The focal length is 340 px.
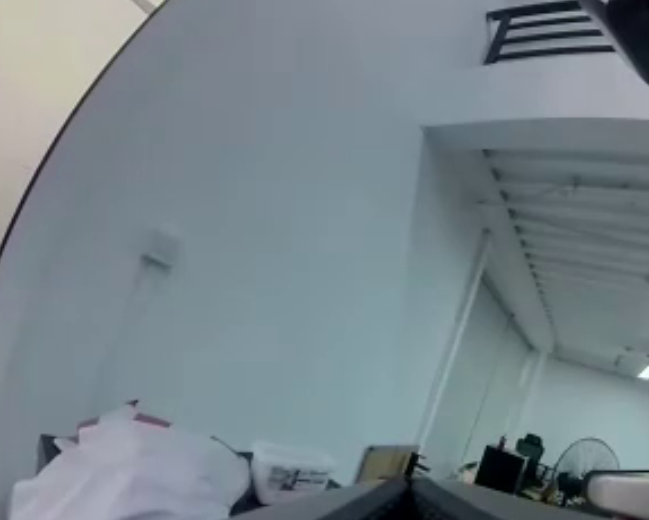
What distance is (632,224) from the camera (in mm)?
1753

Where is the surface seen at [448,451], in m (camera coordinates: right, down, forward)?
(1.193, 1.912, 2.916)

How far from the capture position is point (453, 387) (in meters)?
2.730

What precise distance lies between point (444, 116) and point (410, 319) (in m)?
1.116

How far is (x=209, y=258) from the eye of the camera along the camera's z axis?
3.464 feet

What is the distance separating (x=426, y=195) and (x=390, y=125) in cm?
46.0

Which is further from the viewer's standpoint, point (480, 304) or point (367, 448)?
point (480, 304)

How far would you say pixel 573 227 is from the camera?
215.2 cm

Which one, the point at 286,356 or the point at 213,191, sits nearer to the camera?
the point at 213,191

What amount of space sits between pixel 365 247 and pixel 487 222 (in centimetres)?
140.6

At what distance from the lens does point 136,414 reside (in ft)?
1.775

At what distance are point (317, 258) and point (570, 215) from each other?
1.934m

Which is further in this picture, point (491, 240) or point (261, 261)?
point (491, 240)

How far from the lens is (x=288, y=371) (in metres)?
1.291

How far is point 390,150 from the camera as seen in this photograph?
1570mm

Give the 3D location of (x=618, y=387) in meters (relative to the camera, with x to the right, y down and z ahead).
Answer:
(4.236, 1.767, 3.581)

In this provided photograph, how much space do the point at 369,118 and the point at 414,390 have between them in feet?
5.180

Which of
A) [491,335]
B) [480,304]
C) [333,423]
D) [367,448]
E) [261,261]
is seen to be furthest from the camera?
[491,335]

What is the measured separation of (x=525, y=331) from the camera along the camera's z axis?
4.082 metres

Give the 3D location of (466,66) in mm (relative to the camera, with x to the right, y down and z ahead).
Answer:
(842, -1273, 1975)

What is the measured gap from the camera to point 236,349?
3.725 ft

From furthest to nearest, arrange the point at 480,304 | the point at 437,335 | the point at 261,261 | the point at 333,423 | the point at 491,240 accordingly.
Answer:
the point at 480,304, the point at 491,240, the point at 437,335, the point at 333,423, the point at 261,261

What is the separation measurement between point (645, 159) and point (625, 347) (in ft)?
12.226
